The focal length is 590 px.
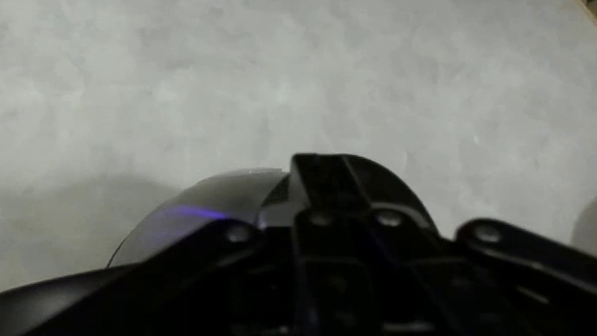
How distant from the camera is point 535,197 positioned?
1.988 ft

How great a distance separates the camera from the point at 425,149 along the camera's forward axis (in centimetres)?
57.3

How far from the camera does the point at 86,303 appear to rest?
97 mm

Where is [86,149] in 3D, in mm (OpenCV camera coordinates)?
(-164, -14, 444)

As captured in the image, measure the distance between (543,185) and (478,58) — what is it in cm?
13.9

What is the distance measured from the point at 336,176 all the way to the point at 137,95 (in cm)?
35.3

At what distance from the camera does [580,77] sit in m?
0.680

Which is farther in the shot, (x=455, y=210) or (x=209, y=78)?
(x=455, y=210)

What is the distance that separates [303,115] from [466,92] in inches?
7.16

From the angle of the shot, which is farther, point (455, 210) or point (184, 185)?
point (455, 210)

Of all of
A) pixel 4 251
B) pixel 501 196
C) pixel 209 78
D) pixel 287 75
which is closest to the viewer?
pixel 4 251

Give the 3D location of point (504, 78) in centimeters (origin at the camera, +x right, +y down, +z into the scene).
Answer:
(20.7, -9.3, 63.7)

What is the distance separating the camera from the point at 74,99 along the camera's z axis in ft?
1.481

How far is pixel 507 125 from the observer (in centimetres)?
62.0

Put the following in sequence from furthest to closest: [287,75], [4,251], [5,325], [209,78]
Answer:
[287,75] > [209,78] > [4,251] > [5,325]

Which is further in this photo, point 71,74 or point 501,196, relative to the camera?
point 501,196

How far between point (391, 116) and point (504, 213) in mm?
138

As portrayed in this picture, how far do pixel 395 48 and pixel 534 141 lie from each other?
0.167m

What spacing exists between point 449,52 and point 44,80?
0.394 meters

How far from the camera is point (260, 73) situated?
20.71 inches

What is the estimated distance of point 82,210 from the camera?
1.411ft

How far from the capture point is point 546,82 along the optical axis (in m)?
0.658

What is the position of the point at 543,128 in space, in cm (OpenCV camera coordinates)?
(24.3, -4.1, 63.6)
